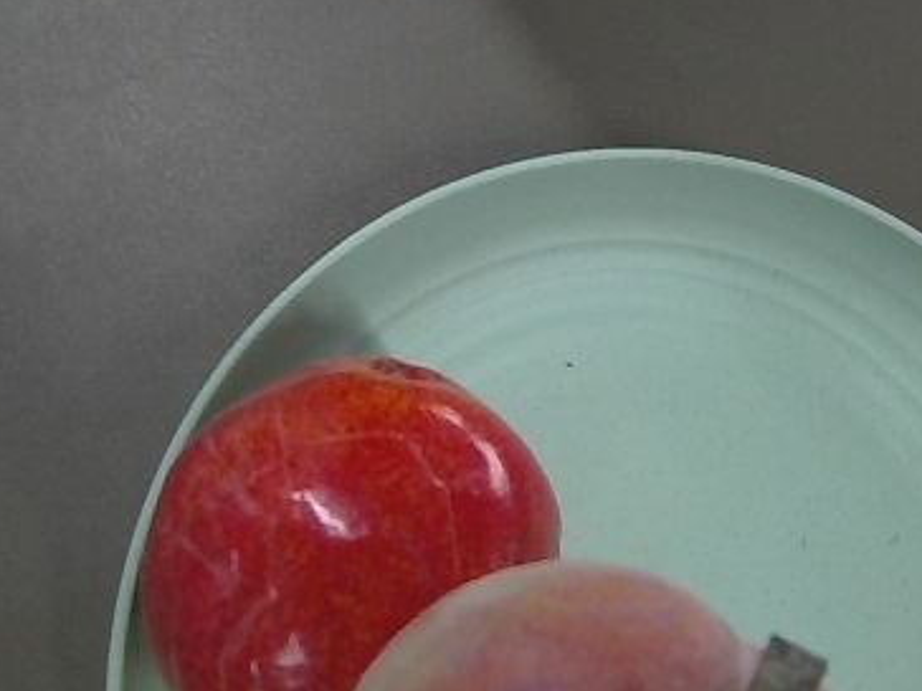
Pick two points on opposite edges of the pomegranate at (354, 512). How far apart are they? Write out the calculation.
True size ≈ 7.4 cm
Opposite edges: (167, 685), (477, 401)
Size in the image = √((477 - 167)² + (685 - 401)²) = 420 px
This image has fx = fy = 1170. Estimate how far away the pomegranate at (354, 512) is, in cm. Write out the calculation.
Depth = focal length · true size / size in the image = 1170 · 7.4 / 420 = 20.6 cm
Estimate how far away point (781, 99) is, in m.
0.316
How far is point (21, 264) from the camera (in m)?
0.276
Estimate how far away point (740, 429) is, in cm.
28.0
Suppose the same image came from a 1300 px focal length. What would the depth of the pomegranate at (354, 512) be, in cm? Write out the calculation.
Depth = focal length · true size / size in the image = 1300 · 7.4 / 420 = 22.9 cm
